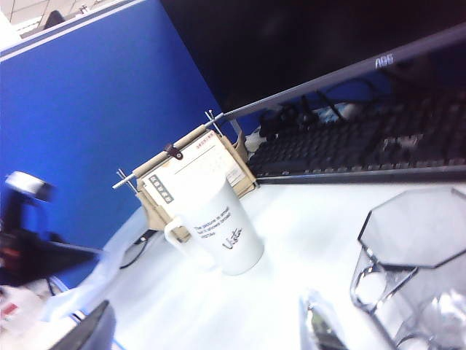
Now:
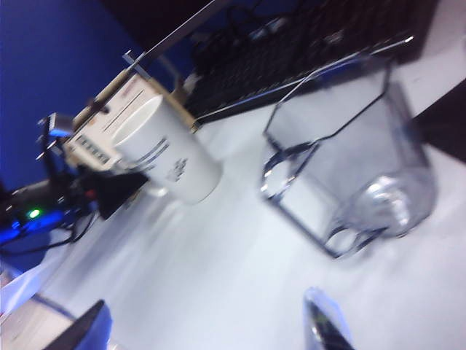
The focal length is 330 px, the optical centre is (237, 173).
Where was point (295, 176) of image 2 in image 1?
[392, 293]
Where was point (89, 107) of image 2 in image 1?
[165, 152]
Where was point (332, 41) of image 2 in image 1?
[406, 144]
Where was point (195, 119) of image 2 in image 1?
[255, 179]
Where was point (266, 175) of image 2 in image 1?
[360, 281]
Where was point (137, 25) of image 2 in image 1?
[223, 90]
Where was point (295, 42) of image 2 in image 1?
[367, 135]
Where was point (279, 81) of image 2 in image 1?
[347, 167]
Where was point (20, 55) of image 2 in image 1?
[112, 92]
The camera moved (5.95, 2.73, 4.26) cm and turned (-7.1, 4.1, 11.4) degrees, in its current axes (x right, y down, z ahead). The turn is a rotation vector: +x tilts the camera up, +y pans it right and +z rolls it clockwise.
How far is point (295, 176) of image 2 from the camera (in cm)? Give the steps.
Match in image 1: (392, 293)
Lens distortion: small
Without the rotation = (392, 293) rotated by (7.1, -4.1, -11.4) degrees = (375, 217)
Disparity in x = 375 - 295 = 80 px
Pixels from centre = 375 - 237 = 138 px
Depth = (focal length * move right - pixels from centre * move ahead) / disparity = (330 * 5.95 - 138 * 4.26) / 80 = (1963.5 - 587.88) / 80 = 1375.62 / 80 = 17.2 cm
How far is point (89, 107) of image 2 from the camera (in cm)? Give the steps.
Match in image 1: (165, 152)
Lens distortion: small
Without the rotation = (165, 152) rotated by (7.1, -4.1, -11.4) degrees = (132, 128)
Disparity in x = 132 - 89 = 43 px
Pixels from centre = 132 - 237 = -105 px
Depth = (focal length * move right - pixels from centre * move ahead) / disparity = (330 * 5.95 - (-105) * 4.26) / 43 = (1963.5 - (-447.3)) / 43 = 2410.8 / 43 = 56.1 cm
